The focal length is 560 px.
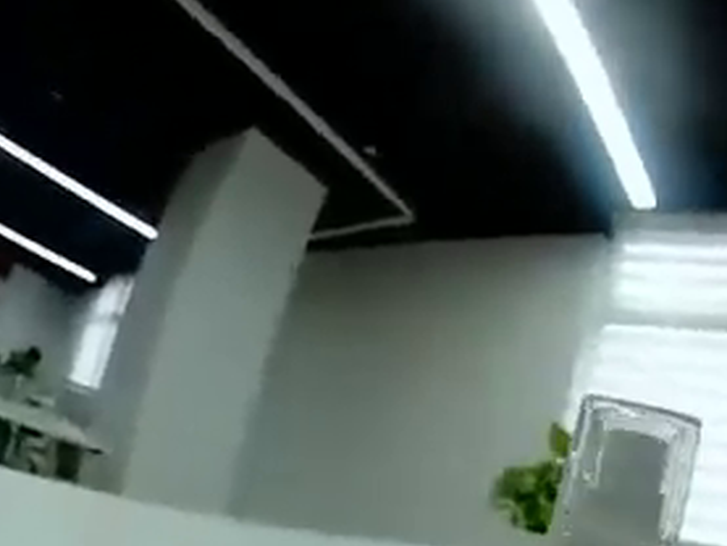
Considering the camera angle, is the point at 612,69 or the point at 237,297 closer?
the point at 612,69

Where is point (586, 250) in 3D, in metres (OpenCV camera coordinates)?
(1.287, -0.155, 3.090)

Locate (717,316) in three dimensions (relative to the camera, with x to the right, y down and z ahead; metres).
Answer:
(1.792, 0.166, 2.439)

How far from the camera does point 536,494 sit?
1.129m

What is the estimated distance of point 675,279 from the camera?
8.780 feet

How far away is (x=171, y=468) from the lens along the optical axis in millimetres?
2718

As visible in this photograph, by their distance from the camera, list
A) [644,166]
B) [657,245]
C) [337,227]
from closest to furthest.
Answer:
[644,166] < [657,245] < [337,227]

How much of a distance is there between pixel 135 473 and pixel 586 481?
290.7 cm

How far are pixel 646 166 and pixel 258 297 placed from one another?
221.0 cm

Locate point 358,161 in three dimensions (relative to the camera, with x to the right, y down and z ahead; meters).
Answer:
(-0.059, -0.662, 3.313)

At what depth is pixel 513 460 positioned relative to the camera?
2.732 m

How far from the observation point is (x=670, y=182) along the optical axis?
2.799m

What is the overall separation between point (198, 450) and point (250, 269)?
3.382ft

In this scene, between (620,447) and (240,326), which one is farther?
(240,326)

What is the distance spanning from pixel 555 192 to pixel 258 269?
1.813m

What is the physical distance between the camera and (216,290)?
303.7cm

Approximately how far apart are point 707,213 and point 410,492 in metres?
2.362

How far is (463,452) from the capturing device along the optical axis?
2929 mm

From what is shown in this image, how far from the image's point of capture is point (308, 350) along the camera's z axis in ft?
13.340

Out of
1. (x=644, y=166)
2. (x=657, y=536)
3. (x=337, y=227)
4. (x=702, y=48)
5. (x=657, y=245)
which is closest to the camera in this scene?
(x=657, y=536)

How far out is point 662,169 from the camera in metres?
2.731

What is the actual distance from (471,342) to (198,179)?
1972 mm

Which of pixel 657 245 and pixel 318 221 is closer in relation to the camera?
pixel 657 245
